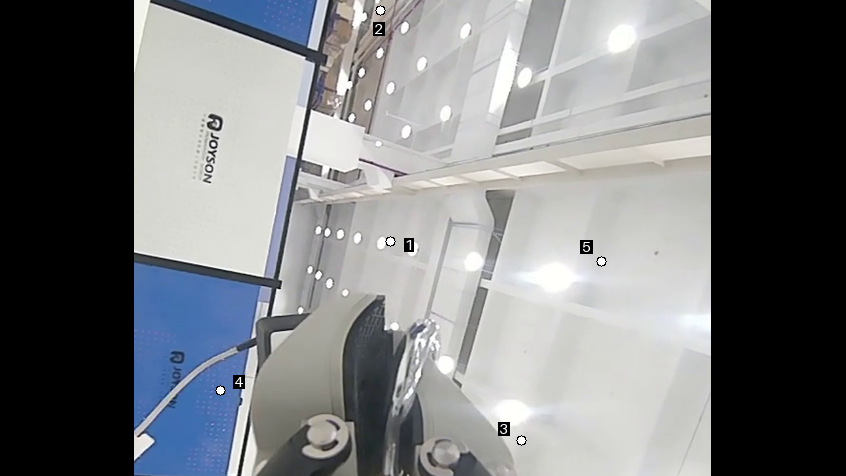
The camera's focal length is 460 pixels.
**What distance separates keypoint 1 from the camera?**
13.56 meters

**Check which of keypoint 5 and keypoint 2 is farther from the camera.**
keypoint 2

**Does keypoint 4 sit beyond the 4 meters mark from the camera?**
no

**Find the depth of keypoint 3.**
8.74 meters

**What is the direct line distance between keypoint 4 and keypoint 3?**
7.49 meters

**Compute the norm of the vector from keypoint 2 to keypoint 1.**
6.62 meters

